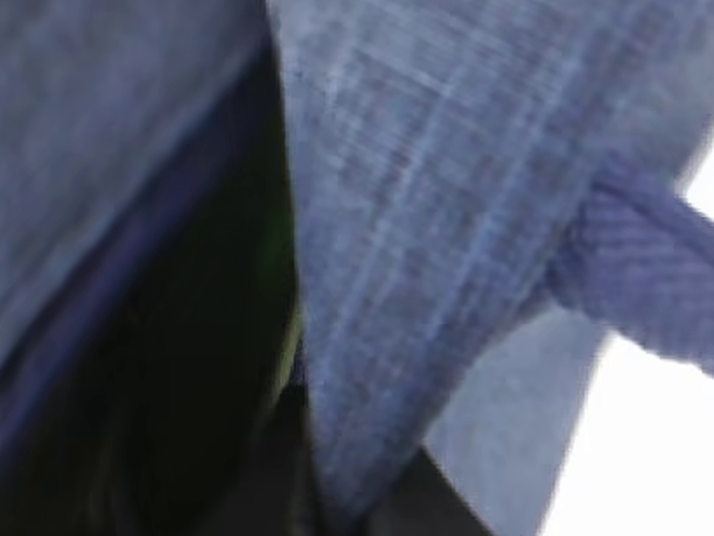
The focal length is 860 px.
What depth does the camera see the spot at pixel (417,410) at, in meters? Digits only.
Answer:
0.096
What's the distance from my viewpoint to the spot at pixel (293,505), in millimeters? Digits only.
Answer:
87
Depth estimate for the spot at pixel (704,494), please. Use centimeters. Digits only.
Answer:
26.6
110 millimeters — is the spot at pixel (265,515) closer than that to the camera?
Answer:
yes
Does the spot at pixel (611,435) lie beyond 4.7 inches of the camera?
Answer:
yes
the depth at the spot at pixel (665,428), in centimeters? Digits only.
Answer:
27.1
